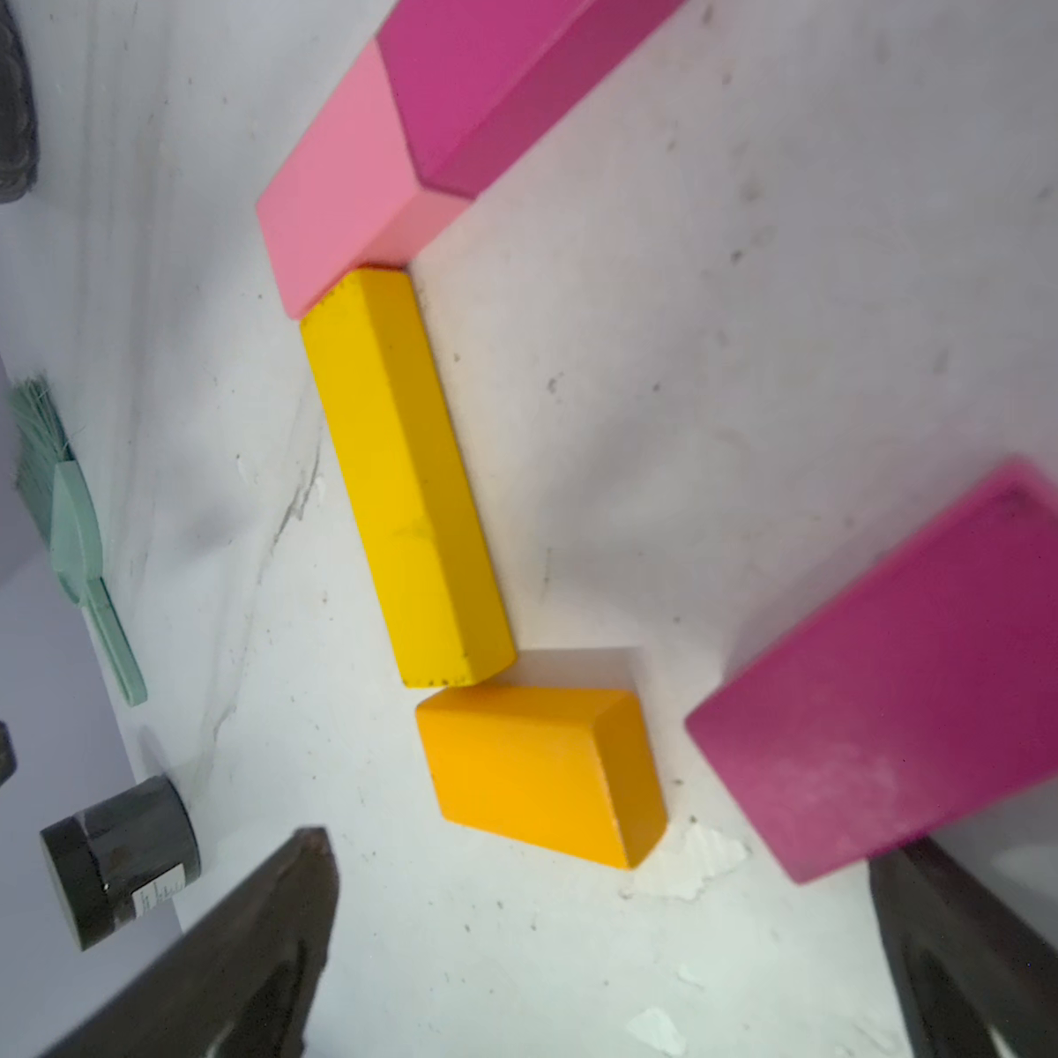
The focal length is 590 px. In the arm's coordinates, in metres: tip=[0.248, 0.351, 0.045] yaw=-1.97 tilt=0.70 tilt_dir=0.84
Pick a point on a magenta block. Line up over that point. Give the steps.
Magenta block: at (495, 68)
Spot straight below the gripper: (696, 761)
Error right in the picture: about -0.033 m
Error up in the picture: about 0.114 m
Picture right, in the arm's axes = (cos(yaw), sin(yaw)) = (cos(-1.97), sin(-1.97)) = (-0.389, -0.921)
Picture up, in the arm's axes = (-sin(yaw), cos(yaw)) = (0.921, -0.389)
Move = error right * picture right + error up * picture up = -0.033 * (-0.389, -0.921) + 0.114 * (0.921, -0.389) = (0.118, -0.014) m
New position = tip + move = (0.248, 0.351) + (0.118, -0.014) = (0.366, 0.337) m
Length of the move = sqrt(0.118^2 + (-0.014)^2) = 0.119 m
Lined up already (within 0.02 m)? 0.119 >= 0.02, so no
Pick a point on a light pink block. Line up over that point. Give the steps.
Light pink block: at (347, 211)
Spot straight below the gripper: (696, 761)
Error right in the picture: about -0.078 m
Error up in the picture: about 0.100 m
Picture right, in the arm's axes = (cos(yaw), sin(yaw)) = (cos(-1.97), sin(-1.97)) = (-0.389, -0.921)
Picture up, in the arm's axes = (-sin(yaw), cos(yaw)) = (0.921, -0.389)
Move = error right * picture right + error up * picture up = -0.078 * (-0.389, -0.921) + 0.100 * (0.921, -0.389) = (0.122, 0.033) m
New position = tip + move = (0.248, 0.351) + (0.122, 0.033) = (0.370, 0.384) m
Length of the move = sqrt(0.122^2 + 0.033^2) = 0.126 m
Lined up already (within 0.02 m)? 0.126 >= 0.02, so no
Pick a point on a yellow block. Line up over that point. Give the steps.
Yellow block: at (365, 336)
Spot straight below the gripper: (696, 761)
Error right in the picture: about -0.077 m
Error up in the picture: about 0.076 m
Picture right, in the arm's axes = (cos(yaw), sin(yaw)) = (cos(-1.97), sin(-1.97)) = (-0.389, -0.921)
Picture up, in the arm's axes = (-sin(yaw), cos(yaw)) = (0.921, -0.389)
Move = error right * picture right + error up * picture up = -0.077 * (-0.389, -0.921) + 0.076 * (0.921, -0.389) = (0.100, 0.041) m
New position = tip + move = (0.248, 0.351) + (0.100, 0.041) = (0.348, 0.392) m
Length of the move = sqrt(0.100^2 + 0.041^2) = 0.108 m
Lined up already (within 0.02 m)? 0.108 >= 0.02, so no
